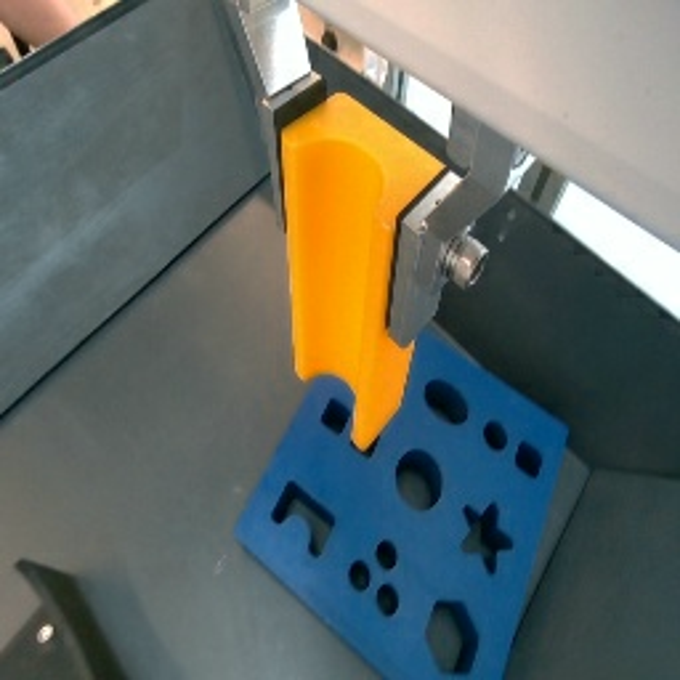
the surface at column 370, row 192 → the surface at column 654, row 556 length: 0.37m
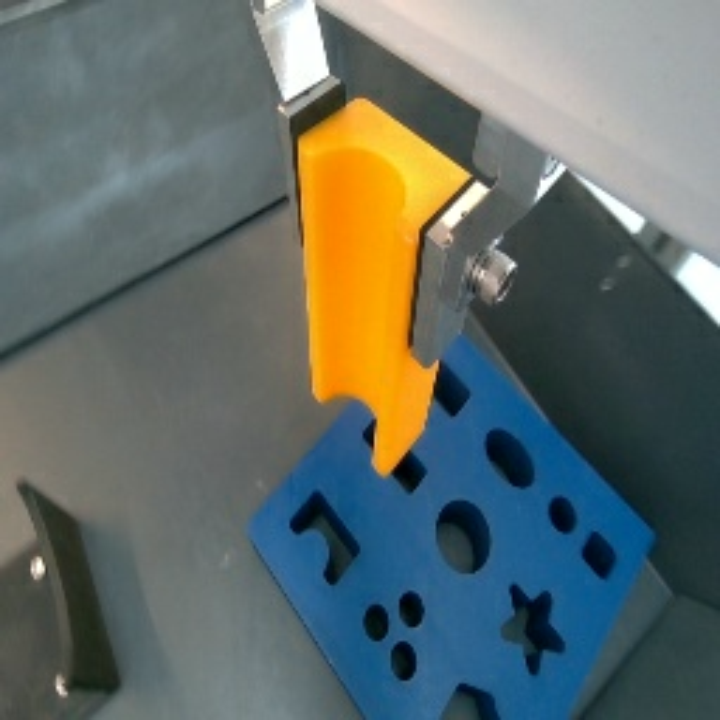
the surface at column 673, row 442 → the surface at column 189, row 563 length: 0.40m
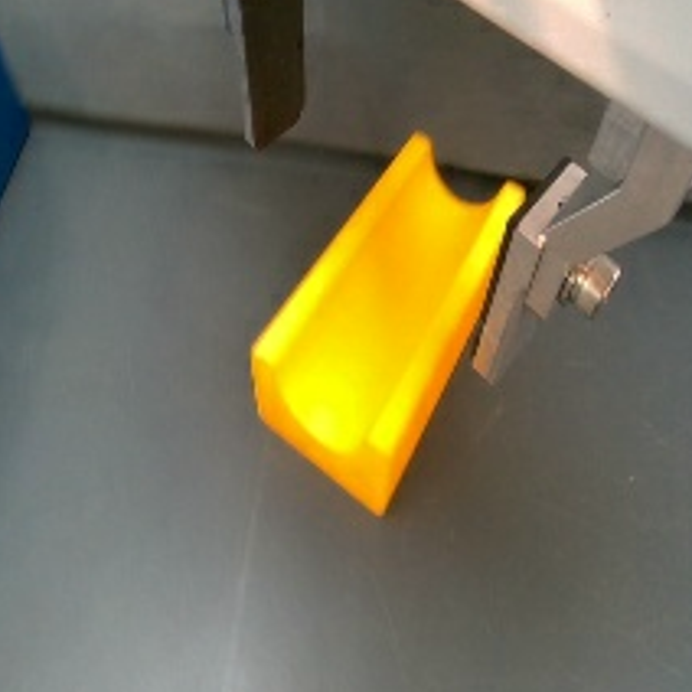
the surface at column 432, row 634 → the surface at column 93, row 31 length: 0.24m
